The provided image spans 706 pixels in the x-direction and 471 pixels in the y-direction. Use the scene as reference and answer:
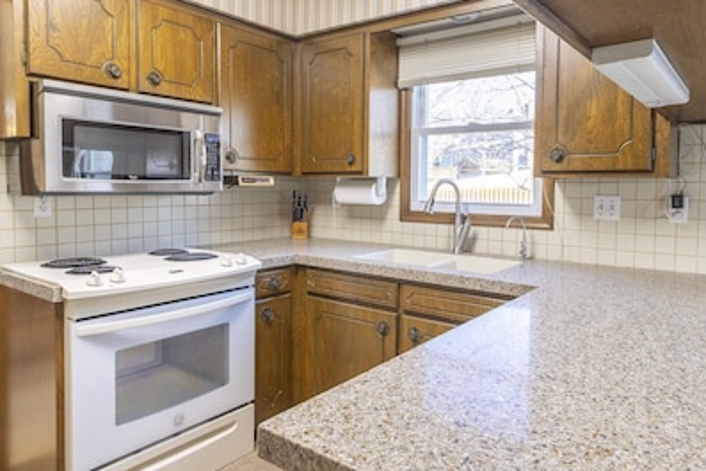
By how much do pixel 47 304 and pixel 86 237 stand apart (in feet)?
2.14

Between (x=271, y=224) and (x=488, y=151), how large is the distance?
4.73ft

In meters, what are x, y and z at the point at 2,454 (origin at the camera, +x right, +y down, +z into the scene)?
(-1.41, 0.88, 2.23)

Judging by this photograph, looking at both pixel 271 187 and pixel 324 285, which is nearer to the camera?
pixel 324 285

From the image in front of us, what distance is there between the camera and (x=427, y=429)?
0.72 meters

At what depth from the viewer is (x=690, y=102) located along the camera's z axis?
4.91ft

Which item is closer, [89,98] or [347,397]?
[347,397]

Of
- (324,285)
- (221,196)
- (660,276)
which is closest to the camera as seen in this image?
(660,276)

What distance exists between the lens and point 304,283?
8.54 ft

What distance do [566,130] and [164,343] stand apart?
1791 millimetres

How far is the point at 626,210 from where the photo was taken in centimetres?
216

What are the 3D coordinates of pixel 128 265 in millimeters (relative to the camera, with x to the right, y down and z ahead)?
(-945, 123, 2254)

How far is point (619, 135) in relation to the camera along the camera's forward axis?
1.83m

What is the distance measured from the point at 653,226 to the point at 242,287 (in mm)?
1792

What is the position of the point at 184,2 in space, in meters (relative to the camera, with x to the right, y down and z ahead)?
(-0.80, -1.12, 2.44)

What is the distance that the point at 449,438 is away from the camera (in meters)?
0.70

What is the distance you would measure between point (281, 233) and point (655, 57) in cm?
269

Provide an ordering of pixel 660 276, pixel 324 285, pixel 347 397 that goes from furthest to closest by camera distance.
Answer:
1. pixel 324 285
2. pixel 660 276
3. pixel 347 397

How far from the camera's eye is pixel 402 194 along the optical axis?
2.92 m

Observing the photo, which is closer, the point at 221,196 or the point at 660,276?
the point at 660,276

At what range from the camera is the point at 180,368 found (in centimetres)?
214

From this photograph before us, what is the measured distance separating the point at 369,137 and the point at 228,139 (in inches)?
28.4

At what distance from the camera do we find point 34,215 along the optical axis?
89.6 inches
